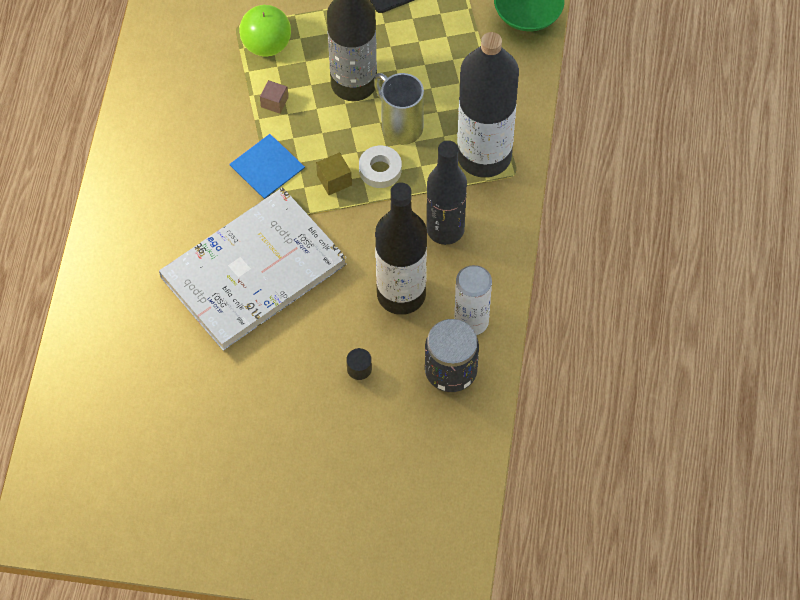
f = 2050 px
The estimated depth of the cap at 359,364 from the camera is 3.07 meters.
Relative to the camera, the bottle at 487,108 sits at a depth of 3.08 meters.
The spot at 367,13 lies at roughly 3.16 meters from the camera.
